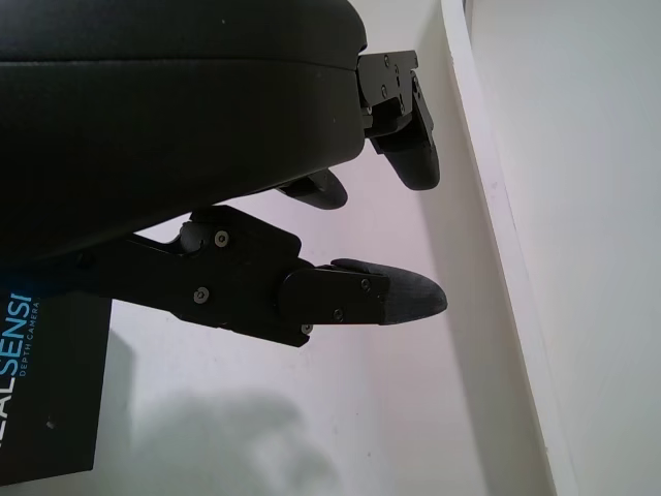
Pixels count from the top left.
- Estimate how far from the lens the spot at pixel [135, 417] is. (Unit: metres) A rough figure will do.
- ~0.23 m.
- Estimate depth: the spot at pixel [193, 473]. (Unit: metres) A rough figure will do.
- ~0.26 m.
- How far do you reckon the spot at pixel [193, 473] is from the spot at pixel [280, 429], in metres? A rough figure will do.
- ~0.10 m.
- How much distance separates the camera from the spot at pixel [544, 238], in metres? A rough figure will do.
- ~0.51 m.
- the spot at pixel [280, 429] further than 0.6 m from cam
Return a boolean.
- False
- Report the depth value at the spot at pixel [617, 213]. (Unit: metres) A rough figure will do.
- ~0.50 m.
